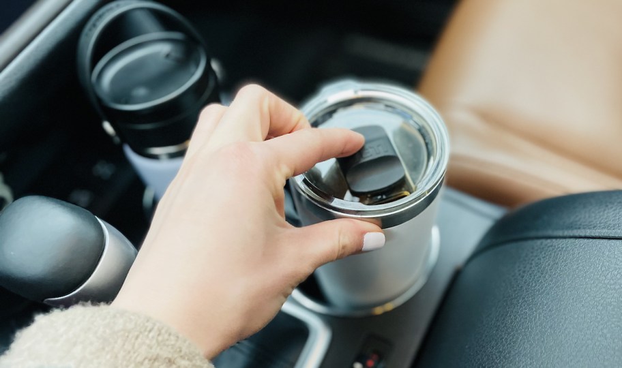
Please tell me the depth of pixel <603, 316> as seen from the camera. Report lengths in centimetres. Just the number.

40.5

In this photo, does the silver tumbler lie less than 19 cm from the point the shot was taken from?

no

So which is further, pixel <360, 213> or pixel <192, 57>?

pixel <192, 57>

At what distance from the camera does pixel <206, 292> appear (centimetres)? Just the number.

37.6

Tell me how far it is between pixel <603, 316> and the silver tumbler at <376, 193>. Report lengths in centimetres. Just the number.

14.3

